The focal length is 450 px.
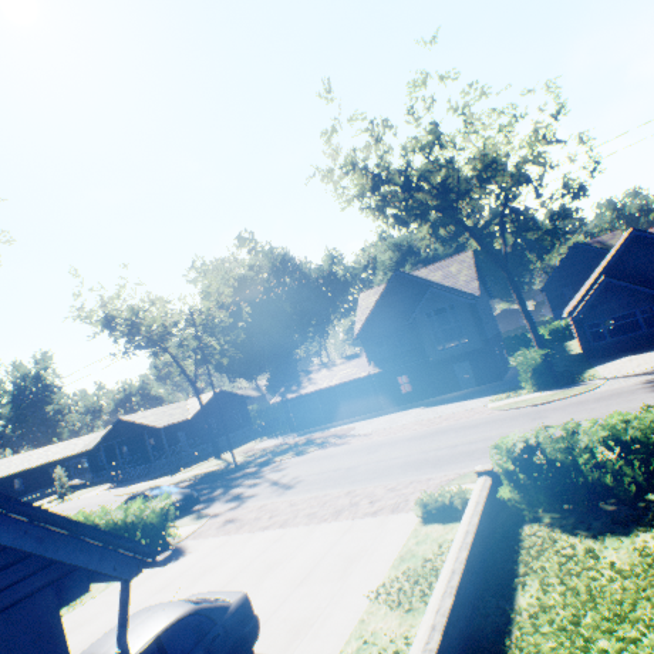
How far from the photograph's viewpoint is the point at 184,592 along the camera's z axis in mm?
12140

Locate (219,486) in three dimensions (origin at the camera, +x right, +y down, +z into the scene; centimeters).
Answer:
(-659, 974, 2687)

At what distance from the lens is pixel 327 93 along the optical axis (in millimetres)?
26086

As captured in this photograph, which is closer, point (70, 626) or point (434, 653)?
point (434, 653)

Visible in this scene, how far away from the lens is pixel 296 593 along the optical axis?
1023cm

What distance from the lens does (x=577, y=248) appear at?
6171 centimetres

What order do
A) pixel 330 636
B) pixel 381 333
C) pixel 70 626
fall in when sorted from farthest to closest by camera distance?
pixel 381 333 → pixel 70 626 → pixel 330 636

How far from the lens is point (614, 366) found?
28.1 m

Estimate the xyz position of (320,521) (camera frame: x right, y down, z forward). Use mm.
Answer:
(-259, 6483, 14948)

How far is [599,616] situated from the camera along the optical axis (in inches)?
268

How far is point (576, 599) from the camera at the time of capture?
7388 millimetres

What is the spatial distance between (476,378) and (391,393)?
720cm

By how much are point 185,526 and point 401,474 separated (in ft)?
31.5

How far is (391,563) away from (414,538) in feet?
4.37

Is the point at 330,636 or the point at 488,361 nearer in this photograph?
the point at 330,636

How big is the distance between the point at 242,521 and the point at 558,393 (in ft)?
56.6

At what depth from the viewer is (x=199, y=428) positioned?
1981 inches

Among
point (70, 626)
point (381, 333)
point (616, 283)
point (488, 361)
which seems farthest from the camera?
point (381, 333)

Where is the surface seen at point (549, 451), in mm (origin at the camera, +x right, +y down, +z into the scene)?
(4916, 2797, 10454)

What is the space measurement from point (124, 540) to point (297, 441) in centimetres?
3371

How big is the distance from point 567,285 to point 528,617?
62.5m

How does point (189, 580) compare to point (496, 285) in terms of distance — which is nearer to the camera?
point (189, 580)

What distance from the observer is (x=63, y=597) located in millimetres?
4148
